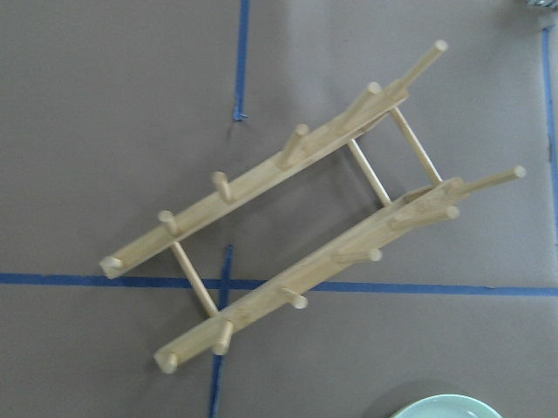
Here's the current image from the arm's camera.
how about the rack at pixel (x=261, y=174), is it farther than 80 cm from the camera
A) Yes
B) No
B) No
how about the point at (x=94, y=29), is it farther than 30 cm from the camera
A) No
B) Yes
B) Yes
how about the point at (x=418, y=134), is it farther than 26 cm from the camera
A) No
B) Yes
B) Yes
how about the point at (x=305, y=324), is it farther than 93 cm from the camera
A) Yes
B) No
B) No
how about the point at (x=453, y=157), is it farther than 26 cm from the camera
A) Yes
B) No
A) Yes
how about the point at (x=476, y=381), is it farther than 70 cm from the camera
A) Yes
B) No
B) No
